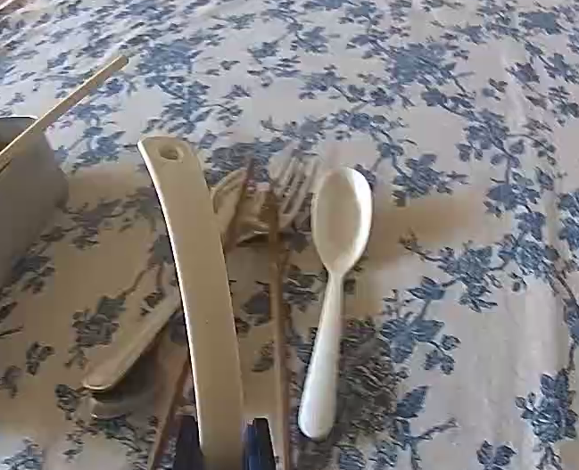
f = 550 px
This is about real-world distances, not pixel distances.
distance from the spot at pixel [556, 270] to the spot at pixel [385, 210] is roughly 0.10 m
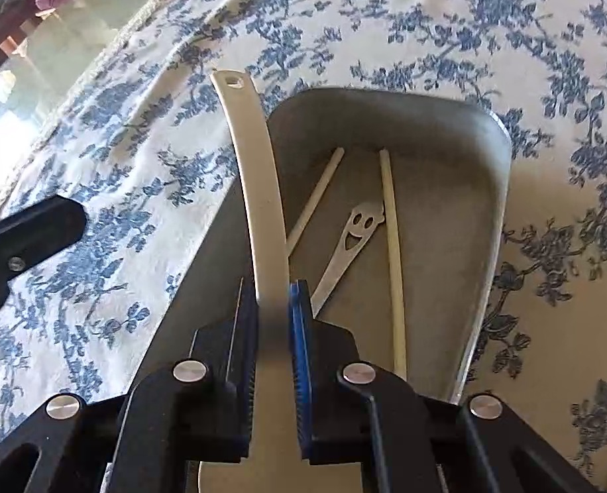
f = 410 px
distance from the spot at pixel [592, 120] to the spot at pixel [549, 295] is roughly 0.13 m
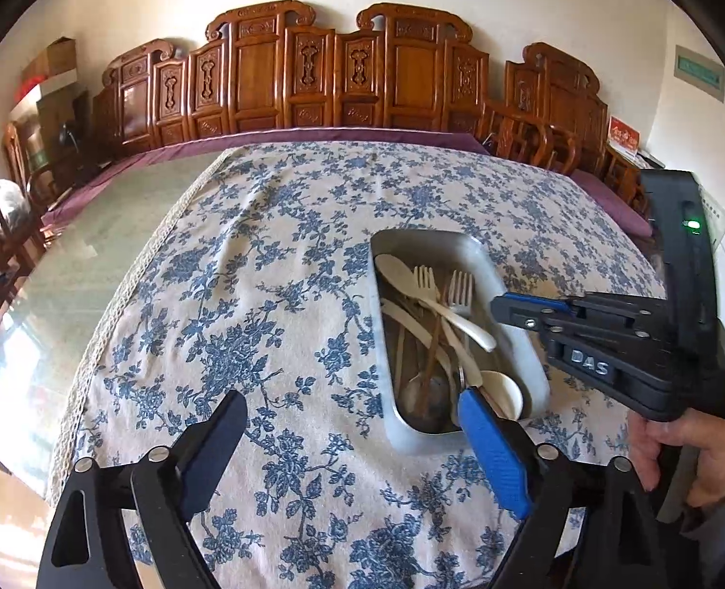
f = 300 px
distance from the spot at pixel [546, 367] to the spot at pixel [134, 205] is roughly 0.74 m
